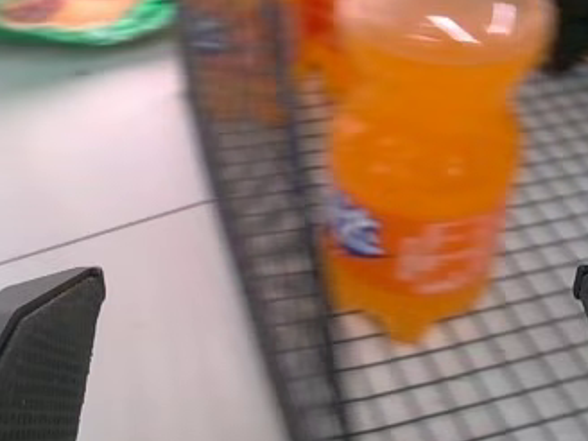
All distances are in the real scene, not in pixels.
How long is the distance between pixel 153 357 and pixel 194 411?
28mm

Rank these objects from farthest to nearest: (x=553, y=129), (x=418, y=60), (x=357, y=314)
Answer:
(x=553, y=129), (x=357, y=314), (x=418, y=60)

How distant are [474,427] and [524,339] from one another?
1.73 inches

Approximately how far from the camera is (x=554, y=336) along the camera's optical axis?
0.864 feet

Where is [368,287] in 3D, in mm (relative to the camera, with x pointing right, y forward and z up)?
(25, 245, -23)

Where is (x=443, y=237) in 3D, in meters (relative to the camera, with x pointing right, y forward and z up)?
(0.047, 0.225, -0.005)

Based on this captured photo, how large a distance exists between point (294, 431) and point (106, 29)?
10.33 inches

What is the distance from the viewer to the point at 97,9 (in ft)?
1.345

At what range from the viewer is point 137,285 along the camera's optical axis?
28.1cm

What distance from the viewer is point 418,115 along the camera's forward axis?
0.201m

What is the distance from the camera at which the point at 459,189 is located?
0.703 feet

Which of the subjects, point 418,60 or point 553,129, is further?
point 553,129

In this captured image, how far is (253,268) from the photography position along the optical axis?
274 millimetres

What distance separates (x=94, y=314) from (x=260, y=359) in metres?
0.158

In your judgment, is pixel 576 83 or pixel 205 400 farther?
pixel 576 83

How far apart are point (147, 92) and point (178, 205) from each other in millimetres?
90

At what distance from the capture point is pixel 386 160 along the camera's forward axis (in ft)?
0.695

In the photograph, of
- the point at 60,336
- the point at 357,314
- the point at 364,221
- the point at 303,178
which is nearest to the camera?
the point at 60,336

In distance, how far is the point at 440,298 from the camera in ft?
0.802

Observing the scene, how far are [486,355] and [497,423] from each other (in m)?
0.028

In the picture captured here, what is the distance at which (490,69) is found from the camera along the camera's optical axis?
19.3 centimetres

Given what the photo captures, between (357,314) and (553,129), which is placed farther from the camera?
(553,129)

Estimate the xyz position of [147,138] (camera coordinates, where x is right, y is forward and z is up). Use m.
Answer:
(-0.072, 0.348, 0.040)
